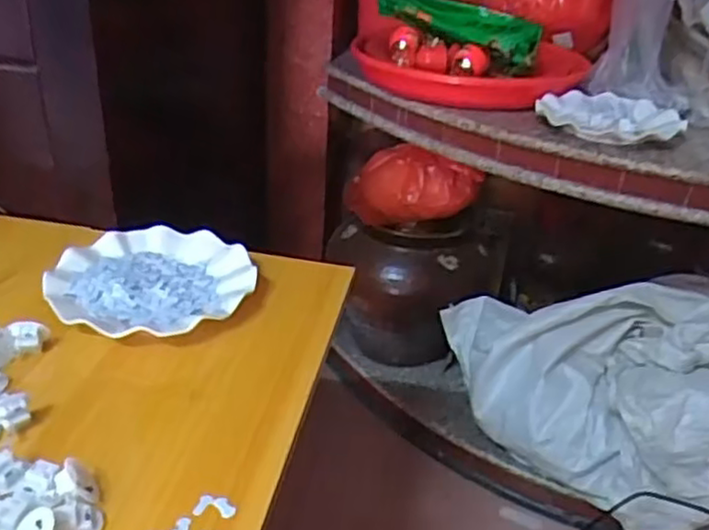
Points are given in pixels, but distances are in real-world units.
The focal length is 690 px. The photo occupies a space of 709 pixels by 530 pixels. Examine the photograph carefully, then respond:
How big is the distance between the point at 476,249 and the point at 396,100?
0.34 m

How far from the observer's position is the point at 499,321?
1107mm

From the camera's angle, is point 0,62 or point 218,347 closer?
point 218,347

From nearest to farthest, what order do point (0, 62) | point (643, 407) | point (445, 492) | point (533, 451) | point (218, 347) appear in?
point (218, 347), point (0, 62), point (643, 407), point (533, 451), point (445, 492)

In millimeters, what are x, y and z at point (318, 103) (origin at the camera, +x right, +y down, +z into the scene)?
(-64, -291, 1247)

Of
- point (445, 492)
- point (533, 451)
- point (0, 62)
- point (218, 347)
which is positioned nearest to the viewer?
point (218, 347)

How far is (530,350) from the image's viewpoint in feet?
3.40

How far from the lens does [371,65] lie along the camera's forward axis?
3.420ft

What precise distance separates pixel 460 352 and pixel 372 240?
0.25 meters

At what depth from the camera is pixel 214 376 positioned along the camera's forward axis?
21.83 inches

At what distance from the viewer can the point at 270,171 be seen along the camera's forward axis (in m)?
1.33

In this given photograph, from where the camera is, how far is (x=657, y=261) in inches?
52.08

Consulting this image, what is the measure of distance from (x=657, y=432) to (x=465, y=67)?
0.56 metres

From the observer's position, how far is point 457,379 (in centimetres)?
126.7

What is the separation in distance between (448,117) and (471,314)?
1.215 ft

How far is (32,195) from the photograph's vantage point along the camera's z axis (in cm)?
77.9

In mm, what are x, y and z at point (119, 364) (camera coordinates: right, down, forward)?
(-196, 83, 577)

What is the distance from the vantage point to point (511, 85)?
89.7cm

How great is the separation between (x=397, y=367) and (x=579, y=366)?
353mm

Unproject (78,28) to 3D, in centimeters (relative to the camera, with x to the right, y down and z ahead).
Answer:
(-27.0, -23.2, 67.9)

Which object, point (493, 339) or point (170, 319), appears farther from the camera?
point (493, 339)

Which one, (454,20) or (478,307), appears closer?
(454,20)

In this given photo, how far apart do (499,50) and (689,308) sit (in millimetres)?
471
